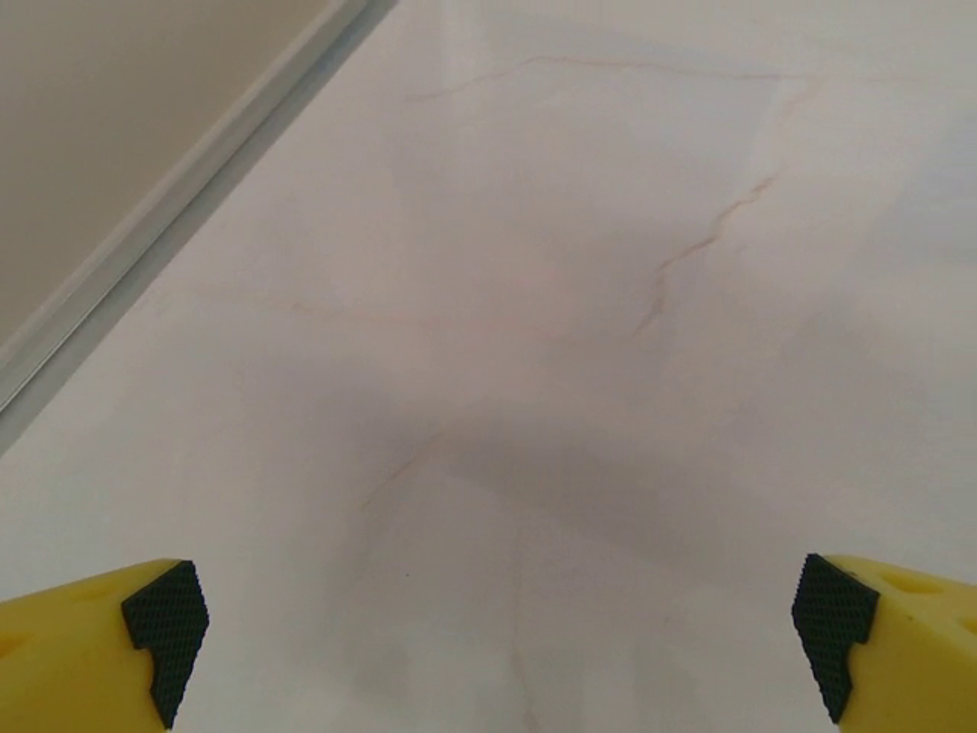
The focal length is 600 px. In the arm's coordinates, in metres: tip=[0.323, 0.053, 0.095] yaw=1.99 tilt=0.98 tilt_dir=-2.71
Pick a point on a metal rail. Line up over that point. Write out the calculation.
Metal rail: pixel (170, 229)
Going straight down, the gripper lands at: (507, 642)
Gap right in the image ≈ -0.135 m
Gap up in the image ≈ 0.156 m
Image right, in the arm's axes = (cos(yaw), sin(yaw)) = (cos(1.99), sin(1.99)) = (-0.407, 0.913)
Image up, in the arm's axes = (-sin(yaw), cos(yaw)) = (-0.913, -0.407)
Move = gap right · image right + gap up · image up = -0.135 · (-0.407, 0.913) + 0.156 · (-0.913, -0.407) = (-0.087, -0.187) m
Goal = tip + move = (0.323, 0.053) + (-0.087, -0.187) = (0.236, -0.134) m
Distance to move = √((-0.087)² + (-0.187)²) = 0.206 m
Lined up before the move (within 0.02 m)? 0.206 ≥ 0.02, so no
